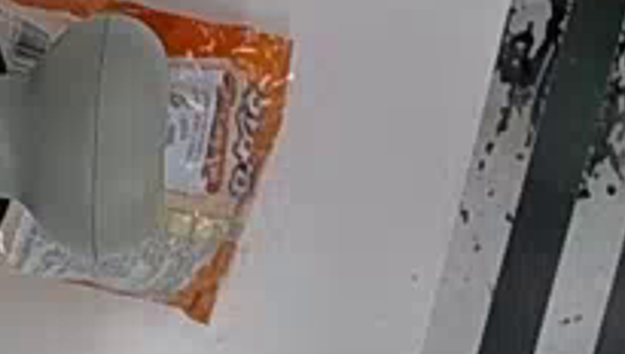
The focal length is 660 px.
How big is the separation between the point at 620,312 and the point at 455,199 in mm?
2370

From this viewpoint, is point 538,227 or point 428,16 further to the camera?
point 538,227

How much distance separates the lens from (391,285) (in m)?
0.537

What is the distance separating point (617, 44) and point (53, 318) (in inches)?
89.21

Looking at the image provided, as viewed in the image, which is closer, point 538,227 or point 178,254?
point 178,254

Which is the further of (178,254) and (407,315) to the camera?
(407,315)

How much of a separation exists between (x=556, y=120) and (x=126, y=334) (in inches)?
76.13

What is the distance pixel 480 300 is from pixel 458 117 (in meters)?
1.590

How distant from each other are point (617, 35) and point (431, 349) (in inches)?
46.37

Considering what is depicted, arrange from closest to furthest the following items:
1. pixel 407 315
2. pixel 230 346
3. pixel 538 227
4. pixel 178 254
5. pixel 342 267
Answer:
pixel 178 254, pixel 230 346, pixel 342 267, pixel 407 315, pixel 538 227

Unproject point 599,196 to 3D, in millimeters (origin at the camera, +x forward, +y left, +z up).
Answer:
(2384, -942, -59)

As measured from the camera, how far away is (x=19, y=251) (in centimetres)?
26.1

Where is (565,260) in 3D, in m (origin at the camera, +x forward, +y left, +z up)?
(2.317, -0.807, -0.266)

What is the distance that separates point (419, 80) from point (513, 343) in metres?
1.879

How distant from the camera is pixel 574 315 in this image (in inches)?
95.87

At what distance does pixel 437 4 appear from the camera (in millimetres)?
505

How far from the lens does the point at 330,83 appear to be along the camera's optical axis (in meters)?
0.452

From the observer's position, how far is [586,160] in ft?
7.463

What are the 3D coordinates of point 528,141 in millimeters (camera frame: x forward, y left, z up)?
(2034, -617, 107)

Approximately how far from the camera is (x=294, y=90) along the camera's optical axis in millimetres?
430

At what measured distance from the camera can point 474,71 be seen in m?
0.549

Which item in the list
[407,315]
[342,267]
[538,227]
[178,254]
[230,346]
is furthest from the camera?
[538,227]

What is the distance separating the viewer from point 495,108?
189.7 centimetres
